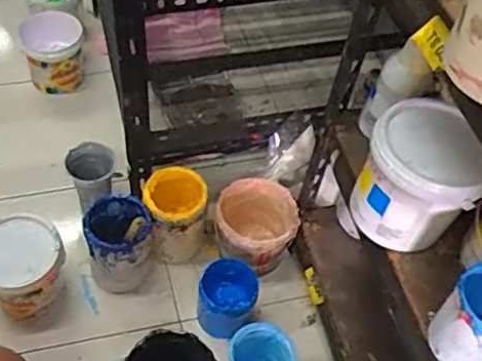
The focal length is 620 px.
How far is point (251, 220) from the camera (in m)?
0.963
